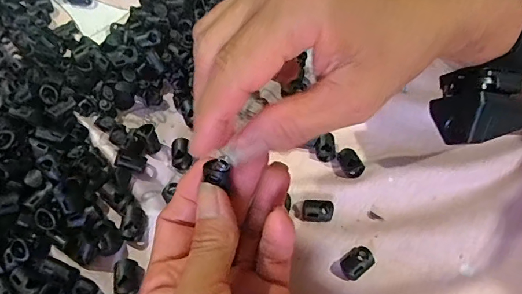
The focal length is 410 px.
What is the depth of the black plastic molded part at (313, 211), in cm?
26.7
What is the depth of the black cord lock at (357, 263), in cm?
25.0
